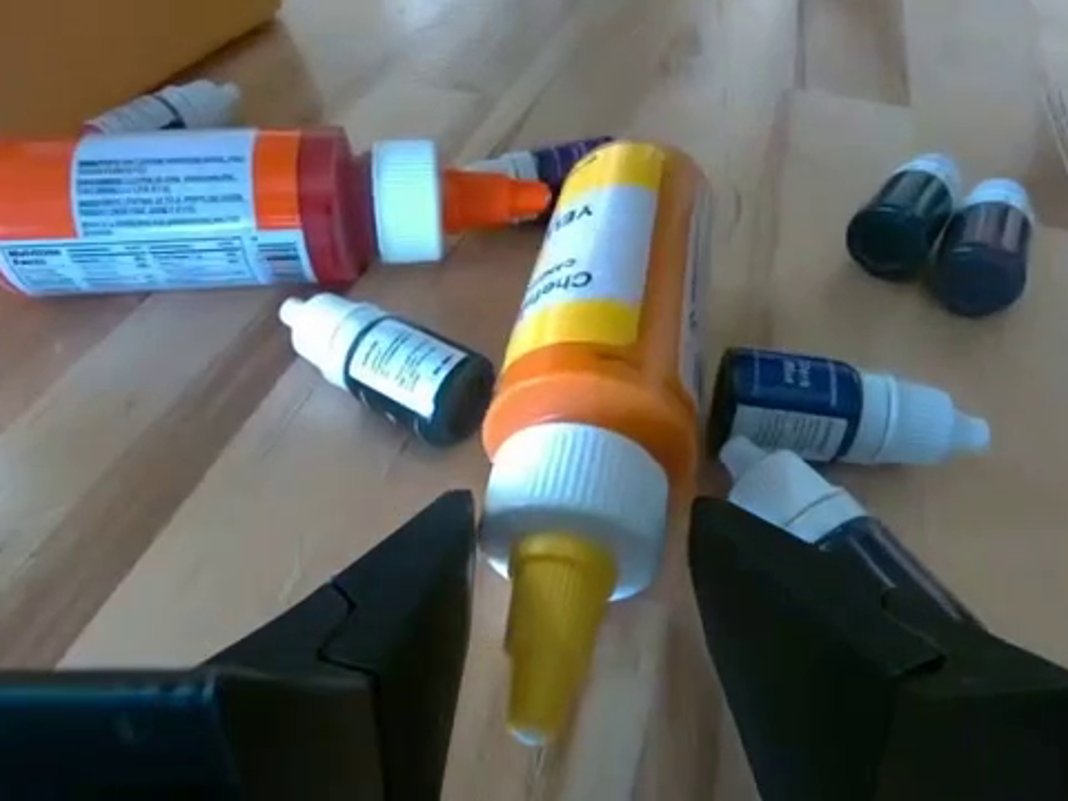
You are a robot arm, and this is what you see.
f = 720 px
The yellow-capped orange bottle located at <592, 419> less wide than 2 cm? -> No
